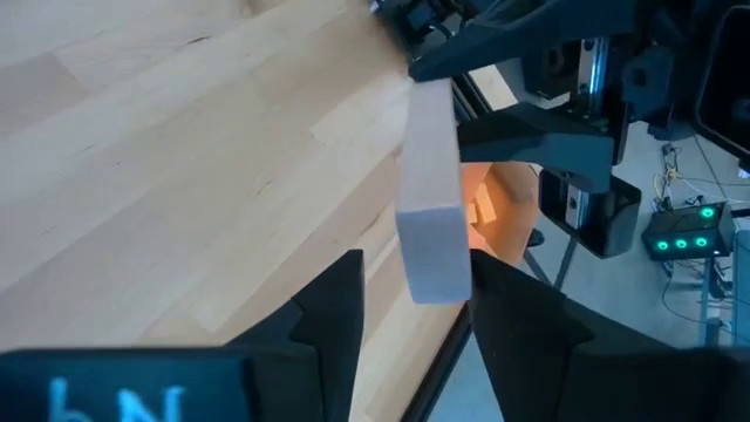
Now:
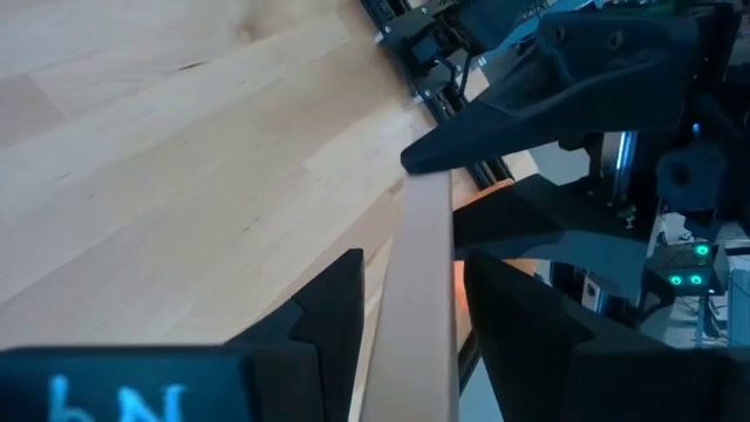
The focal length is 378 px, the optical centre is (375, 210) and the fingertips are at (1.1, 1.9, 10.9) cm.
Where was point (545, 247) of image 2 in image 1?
[530, 150]
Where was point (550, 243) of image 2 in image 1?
[534, 146]
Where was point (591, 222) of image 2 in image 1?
[569, 127]
